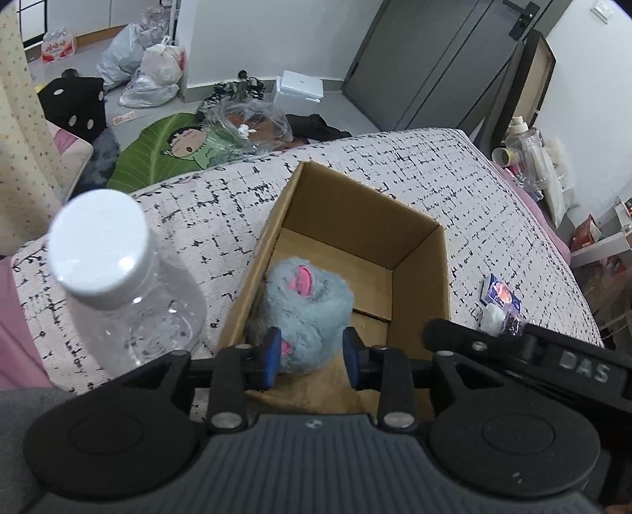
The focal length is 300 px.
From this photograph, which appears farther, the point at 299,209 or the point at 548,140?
the point at 548,140

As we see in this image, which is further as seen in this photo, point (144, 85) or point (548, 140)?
point (144, 85)

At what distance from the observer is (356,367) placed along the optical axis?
101mm

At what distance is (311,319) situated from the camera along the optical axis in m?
0.203

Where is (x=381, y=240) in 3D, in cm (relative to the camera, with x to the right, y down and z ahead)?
(7.2, -2.4, 30.5)

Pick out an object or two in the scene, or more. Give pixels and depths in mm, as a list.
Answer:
- white cap [103,252]: 56 mm
- blue packet [500,296]: 352 mm
- open cardboard box [419,276]: 276 mm

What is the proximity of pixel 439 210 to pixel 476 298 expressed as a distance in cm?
15.3

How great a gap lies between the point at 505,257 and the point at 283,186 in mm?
394

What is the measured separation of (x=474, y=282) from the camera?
38.0 cm

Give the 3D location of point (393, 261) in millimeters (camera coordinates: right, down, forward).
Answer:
(91, -3, 324)

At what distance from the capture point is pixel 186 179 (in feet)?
1.012

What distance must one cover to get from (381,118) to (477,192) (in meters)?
1.084

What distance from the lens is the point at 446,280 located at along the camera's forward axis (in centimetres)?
23.3

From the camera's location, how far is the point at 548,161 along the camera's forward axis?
27.54 inches

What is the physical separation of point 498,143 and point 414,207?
0.567 m

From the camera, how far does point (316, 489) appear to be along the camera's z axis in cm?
4.1

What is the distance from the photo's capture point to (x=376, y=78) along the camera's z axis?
1.300 meters

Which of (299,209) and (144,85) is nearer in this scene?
(299,209)
